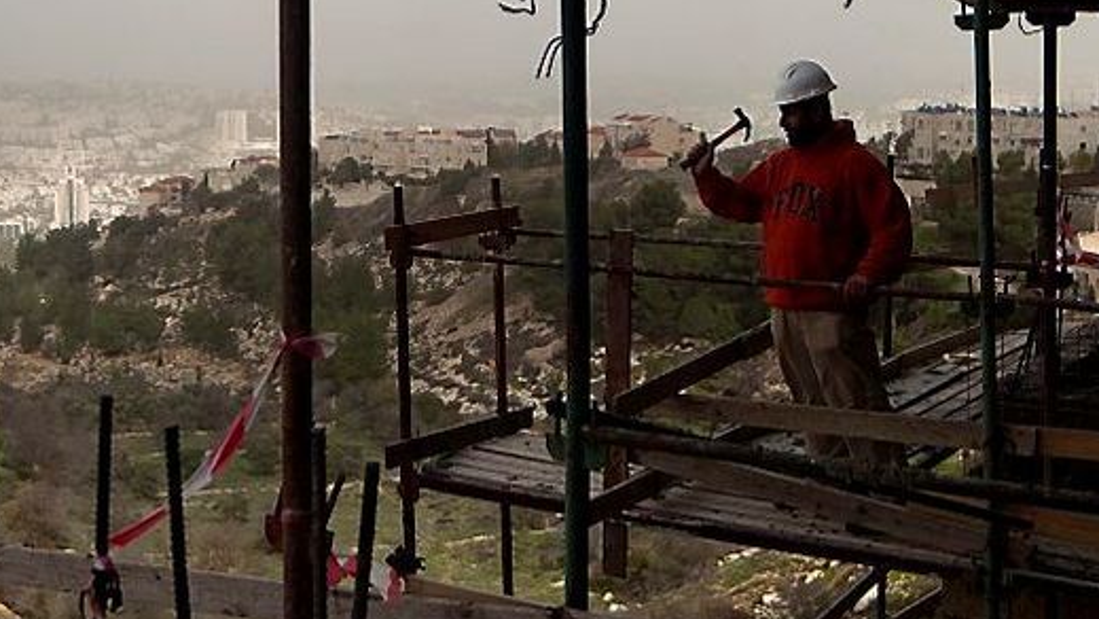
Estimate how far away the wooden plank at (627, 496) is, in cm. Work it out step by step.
Edges: (592, 515), (672, 478)
Actual size: about 34.6 cm
Apparent size = sqrt((672 - 592)^2 + (515 - 478)^2) = 88 px
Focal length: about 1440 px
Depth = focal length * actual size / apparent size = 1440 * 34.6 / 88 = 566.2 cm
